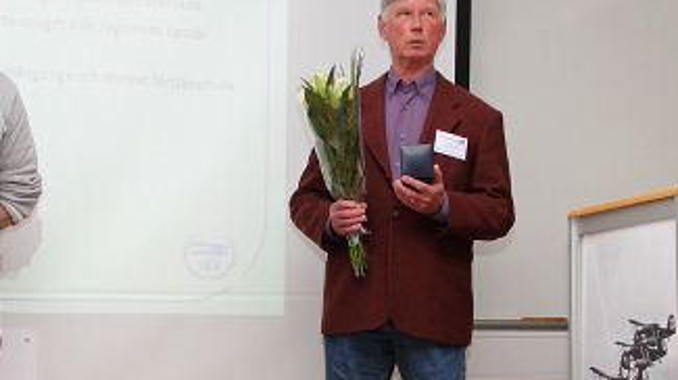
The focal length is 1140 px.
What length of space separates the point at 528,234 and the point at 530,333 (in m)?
0.37

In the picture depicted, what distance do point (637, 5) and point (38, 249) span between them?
2344 millimetres

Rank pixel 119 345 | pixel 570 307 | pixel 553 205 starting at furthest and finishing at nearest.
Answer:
pixel 553 205, pixel 119 345, pixel 570 307

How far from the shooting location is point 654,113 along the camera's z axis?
14.0ft

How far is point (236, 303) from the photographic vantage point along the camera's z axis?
3513 millimetres

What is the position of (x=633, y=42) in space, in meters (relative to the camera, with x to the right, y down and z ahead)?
(1.06, -0.53, 4.26)

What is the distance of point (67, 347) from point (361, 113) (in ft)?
3.68

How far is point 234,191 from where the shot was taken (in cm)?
355

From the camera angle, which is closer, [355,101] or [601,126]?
[355,101]

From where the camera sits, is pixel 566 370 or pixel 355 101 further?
pixel 566 370

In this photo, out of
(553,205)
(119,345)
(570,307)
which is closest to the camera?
(570,307)

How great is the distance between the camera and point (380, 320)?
9.62 ft

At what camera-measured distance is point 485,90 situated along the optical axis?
13.3ft

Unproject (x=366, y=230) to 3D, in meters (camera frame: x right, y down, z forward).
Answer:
(0.07, 0.11, 2.96)

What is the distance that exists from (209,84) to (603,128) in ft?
4.90

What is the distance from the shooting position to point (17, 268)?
3.33 m

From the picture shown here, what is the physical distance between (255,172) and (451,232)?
2.85 feet

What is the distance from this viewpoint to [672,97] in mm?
4298

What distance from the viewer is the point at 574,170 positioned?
4135 millimetres

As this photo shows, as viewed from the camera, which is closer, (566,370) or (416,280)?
(416,280)

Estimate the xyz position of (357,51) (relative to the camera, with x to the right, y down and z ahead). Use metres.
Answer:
(0.06, -0.44, 3.70)

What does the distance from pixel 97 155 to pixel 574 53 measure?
1.78 meters

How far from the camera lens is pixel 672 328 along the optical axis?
237cm
